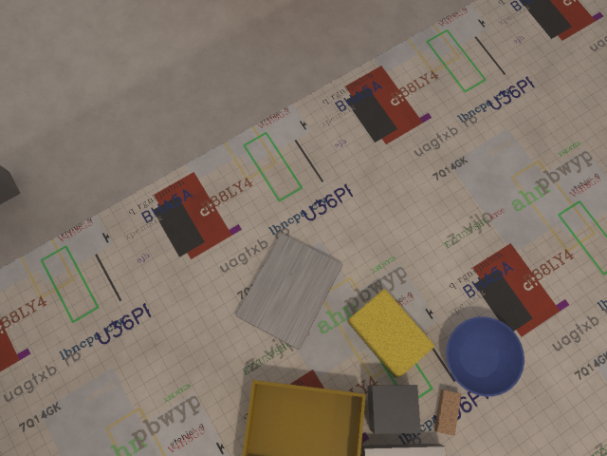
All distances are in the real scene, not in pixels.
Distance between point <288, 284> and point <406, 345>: 19 centimeters
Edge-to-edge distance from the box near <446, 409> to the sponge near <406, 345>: 5 centimeters
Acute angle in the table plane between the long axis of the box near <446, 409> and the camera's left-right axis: 77°
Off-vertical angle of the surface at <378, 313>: 90°
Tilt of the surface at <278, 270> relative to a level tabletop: 0°
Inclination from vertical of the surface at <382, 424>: 90°
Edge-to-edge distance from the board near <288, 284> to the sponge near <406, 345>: 4 centimeters
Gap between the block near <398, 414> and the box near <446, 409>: 3 centimeters
